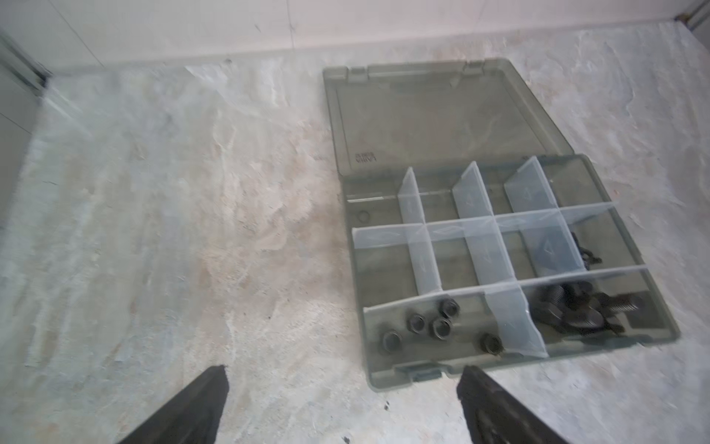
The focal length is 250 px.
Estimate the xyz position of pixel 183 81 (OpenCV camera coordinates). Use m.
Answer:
(-0.230, -0.202, 0.353)

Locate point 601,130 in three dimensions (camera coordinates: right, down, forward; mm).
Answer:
(383, -143, 369)

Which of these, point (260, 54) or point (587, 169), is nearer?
point (587, 169)

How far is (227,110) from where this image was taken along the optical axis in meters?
0.341

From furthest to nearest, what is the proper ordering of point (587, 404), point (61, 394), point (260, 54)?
1. point (260, 54)
2. point (587, 404)
3. point (61, 394)

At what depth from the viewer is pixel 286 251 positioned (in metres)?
0.283

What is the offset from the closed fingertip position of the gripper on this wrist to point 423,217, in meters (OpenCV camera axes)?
(0.076, -0.064, 0.148)

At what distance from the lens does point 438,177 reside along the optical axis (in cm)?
29.6

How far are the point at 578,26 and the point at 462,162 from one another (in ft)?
1.436

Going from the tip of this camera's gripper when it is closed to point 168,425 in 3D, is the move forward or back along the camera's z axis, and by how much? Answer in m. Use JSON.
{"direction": "back", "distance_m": 0.031}

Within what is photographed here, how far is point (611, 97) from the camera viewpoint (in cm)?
39.3

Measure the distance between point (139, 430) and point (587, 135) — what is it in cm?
54.0

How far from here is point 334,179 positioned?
0.315m

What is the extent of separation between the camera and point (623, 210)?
1.068 ft

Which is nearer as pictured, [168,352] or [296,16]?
[168,352]

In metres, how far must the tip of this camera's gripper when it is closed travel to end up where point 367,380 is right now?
0.131

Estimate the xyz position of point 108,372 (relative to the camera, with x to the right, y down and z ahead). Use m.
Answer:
(-0.226, 0.125, 0.235)

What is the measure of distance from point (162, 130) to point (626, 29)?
79.5cm

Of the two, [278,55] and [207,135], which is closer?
[207,135]

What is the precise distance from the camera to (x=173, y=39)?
37.7 cm

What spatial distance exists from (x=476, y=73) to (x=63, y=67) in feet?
2.002

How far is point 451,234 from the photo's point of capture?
0.281m

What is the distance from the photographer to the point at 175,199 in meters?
0.295

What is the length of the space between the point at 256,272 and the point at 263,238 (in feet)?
0.123

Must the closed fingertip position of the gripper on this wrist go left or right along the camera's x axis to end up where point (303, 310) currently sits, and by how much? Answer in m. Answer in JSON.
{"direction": "left", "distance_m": 0.045}

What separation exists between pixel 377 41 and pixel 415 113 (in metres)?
0.148

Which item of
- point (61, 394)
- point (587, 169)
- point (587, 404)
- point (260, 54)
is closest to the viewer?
point (61, 394)
